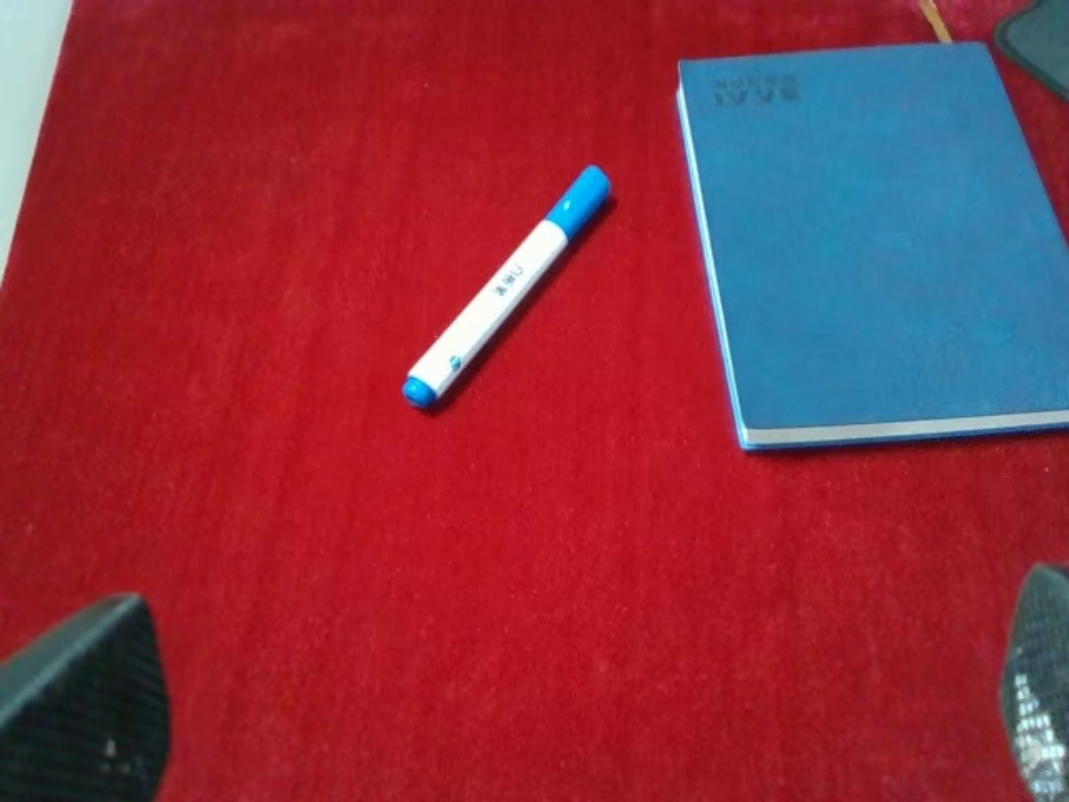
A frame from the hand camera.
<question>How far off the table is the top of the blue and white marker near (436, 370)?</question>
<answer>1.6 cm.</answer>
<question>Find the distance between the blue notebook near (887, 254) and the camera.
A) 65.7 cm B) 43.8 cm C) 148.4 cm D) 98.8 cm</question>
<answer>B</answer>
